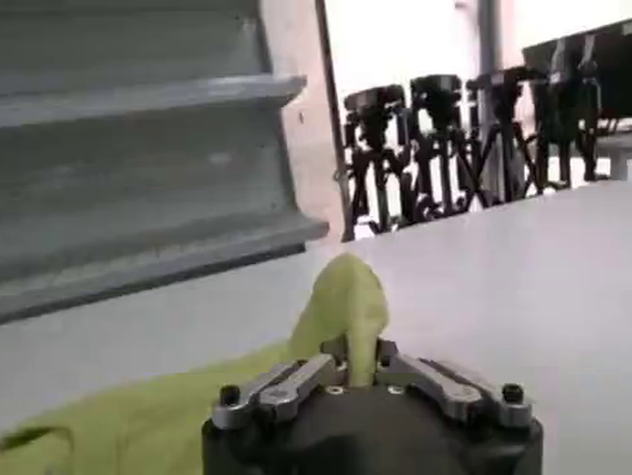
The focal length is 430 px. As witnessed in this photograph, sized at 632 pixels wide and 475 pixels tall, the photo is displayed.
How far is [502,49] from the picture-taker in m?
1.895

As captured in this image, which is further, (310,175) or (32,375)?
(310,175)

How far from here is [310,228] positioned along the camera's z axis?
3.589ft

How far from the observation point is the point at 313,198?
1.453 m

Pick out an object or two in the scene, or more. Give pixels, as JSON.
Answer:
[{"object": "cloth", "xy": [344, 311]}]

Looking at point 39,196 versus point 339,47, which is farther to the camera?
point 339,47

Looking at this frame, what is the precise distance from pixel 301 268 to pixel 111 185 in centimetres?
92.1

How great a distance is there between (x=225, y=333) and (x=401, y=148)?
898 mm

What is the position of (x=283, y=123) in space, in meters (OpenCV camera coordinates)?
(-0.103, -0.365, 1.382)

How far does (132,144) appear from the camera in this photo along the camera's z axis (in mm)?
1250

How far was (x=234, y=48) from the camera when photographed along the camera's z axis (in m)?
1.342

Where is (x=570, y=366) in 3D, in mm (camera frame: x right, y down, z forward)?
(158, 80, 256)

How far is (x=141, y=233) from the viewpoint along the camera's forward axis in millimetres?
1285

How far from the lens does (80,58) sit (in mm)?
1201

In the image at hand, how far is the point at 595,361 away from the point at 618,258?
0.694 feet

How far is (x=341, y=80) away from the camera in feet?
5.428

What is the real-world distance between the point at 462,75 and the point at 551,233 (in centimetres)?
157.0

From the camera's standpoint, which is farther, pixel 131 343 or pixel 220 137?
pixel 220 137
